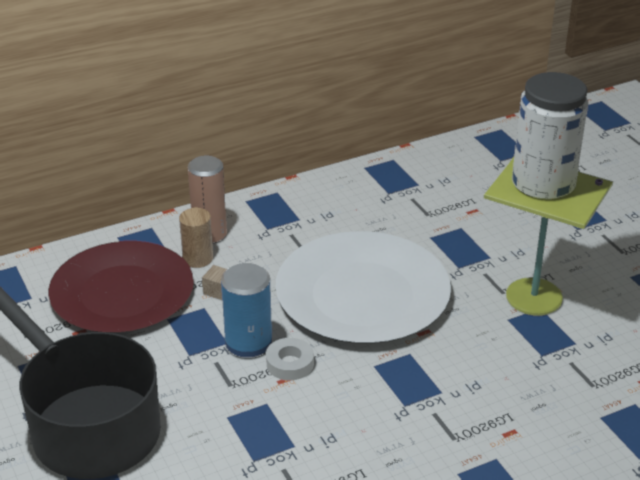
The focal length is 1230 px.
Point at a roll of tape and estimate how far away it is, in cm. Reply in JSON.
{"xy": [293, 367], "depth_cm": 165.2}
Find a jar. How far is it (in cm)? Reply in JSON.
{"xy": [550, 135], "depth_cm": 158.8}
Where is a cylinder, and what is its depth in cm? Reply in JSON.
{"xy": [196, 237], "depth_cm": 181.8}
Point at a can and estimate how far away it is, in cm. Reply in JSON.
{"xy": [209, 192], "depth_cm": 183.9}
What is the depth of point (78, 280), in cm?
181.8
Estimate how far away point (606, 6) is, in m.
3.706
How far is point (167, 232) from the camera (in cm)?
192.5
